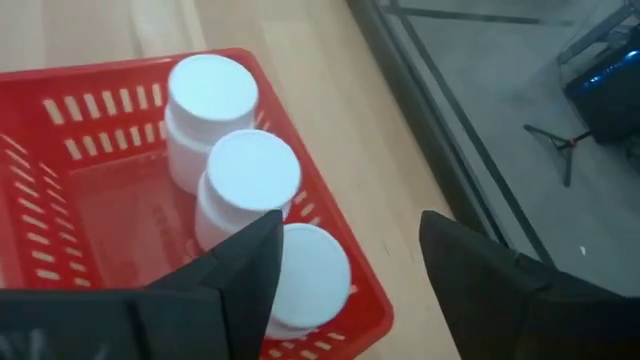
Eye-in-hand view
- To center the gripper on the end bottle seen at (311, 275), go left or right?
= left
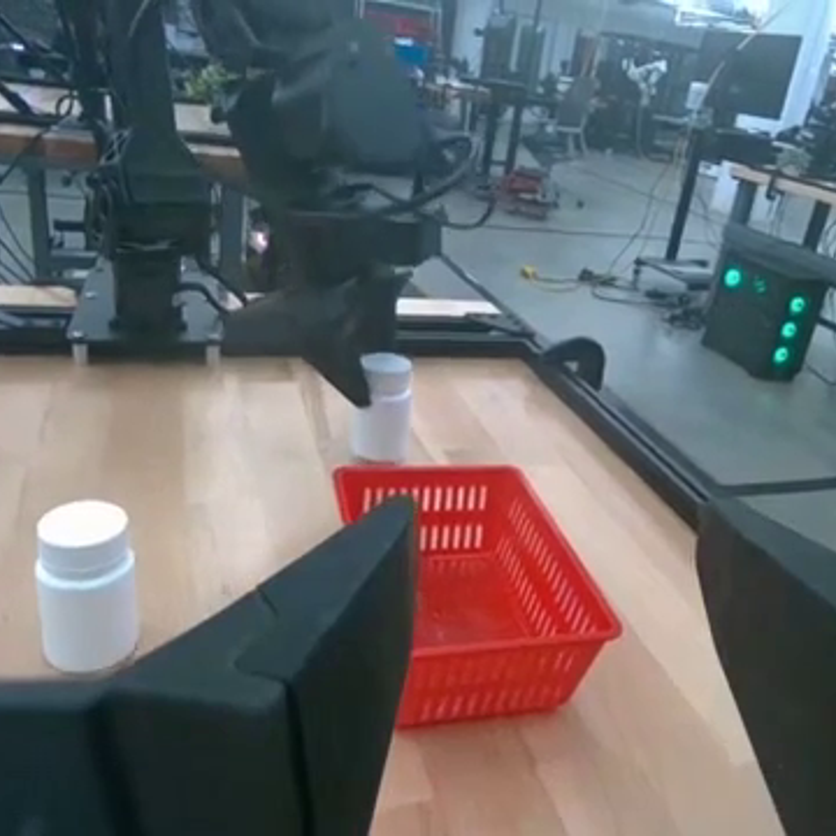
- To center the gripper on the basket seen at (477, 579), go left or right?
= left
